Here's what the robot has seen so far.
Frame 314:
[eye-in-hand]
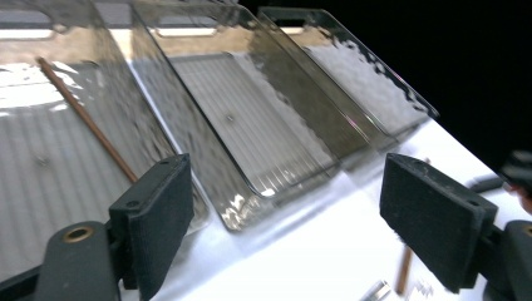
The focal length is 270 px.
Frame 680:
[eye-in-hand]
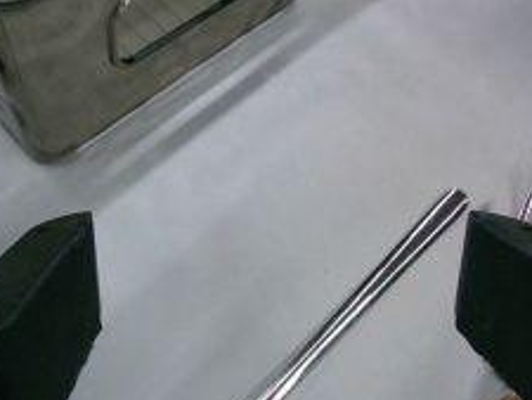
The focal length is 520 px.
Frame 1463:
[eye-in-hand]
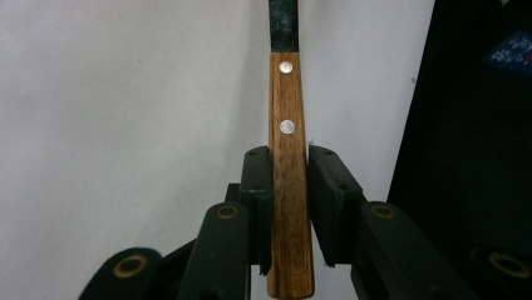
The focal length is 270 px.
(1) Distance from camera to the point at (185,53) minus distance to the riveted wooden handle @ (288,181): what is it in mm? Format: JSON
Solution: {"value_mm": 53}
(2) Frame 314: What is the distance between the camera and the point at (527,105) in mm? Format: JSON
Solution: {"value_mm": 906}
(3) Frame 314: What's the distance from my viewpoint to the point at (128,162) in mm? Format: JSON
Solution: {"value_mm": 255}
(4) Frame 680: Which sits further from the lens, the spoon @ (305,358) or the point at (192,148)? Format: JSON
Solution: {"value": "point at (192,148)"}
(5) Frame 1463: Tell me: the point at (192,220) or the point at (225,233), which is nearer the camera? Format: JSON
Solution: {"value": "point at (225,233)"}
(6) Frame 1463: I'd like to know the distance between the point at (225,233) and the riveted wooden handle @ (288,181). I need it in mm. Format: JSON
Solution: {"value_mm": 36}
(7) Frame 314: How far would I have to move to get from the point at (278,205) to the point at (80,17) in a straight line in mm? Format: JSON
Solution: {"value_mm": 276}
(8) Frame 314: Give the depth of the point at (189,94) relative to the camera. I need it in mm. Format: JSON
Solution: {"value_mm": 232}
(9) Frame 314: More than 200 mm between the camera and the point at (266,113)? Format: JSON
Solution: {"value": true}
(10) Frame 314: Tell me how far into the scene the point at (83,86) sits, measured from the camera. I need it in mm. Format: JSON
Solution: {"value_mm": 293}
